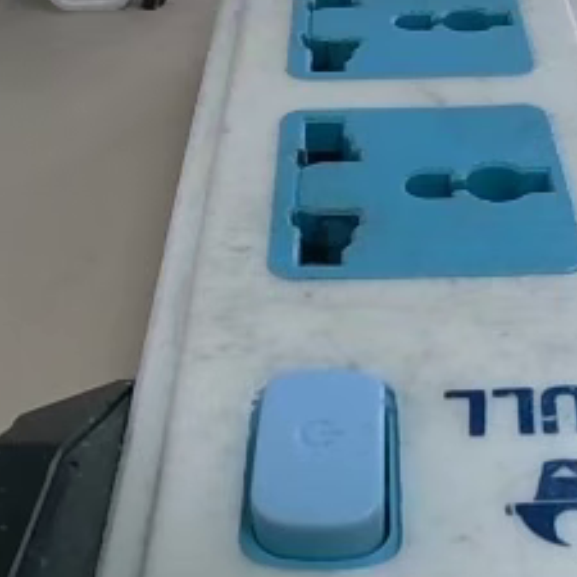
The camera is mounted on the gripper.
What distance separates the blue switch at (319, 506) from the camera? Use a full sentence. The blue switch at (319, 506) appears at a camera distance of 3.0 in.
To pick up the blue switch at (319, 506), how wide is it across? Use a full sentence. A gripper closing on the blue switch at (319, 506) needs an opening of about 0.4 in.
